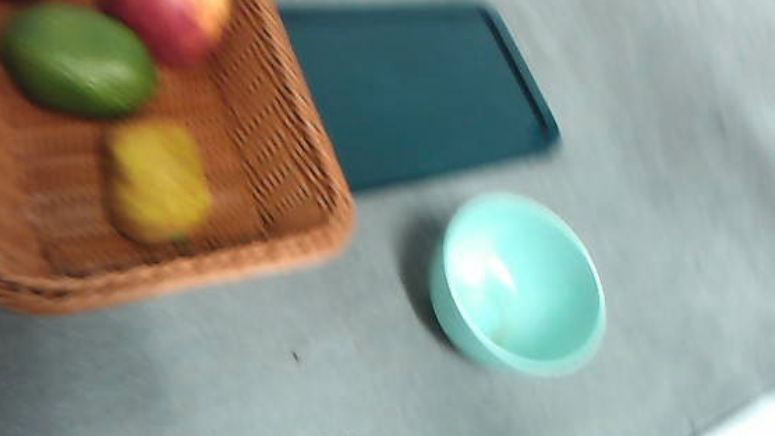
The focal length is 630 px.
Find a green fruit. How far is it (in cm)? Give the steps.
Position in the image: (75, 61)
Opposite edges: (66, 110), (91, 10)
Apparent span = sqrt((91 - 66)**2 + (110 - 10)**2) = 103 px
True span ~ 5.6 cm
Depth = focal length * true span / apparent span = 630 * 5.6 / 103 = 34.3 cm
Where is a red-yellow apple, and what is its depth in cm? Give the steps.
Position in the image: (179, 10)
Opposite edges: (120, 18), (227, 18)
Apparent span = 227 - 120 = 107 px
True span ~ 6.4 cm
Depth = focal length * true span / apparent span = 630 * 6.4 / 107 = 37.7 cm
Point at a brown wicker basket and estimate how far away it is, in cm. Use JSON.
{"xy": [42, 250], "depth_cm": 34.0}
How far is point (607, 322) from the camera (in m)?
0.496
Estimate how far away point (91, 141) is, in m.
0.373
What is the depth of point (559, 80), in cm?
58.1
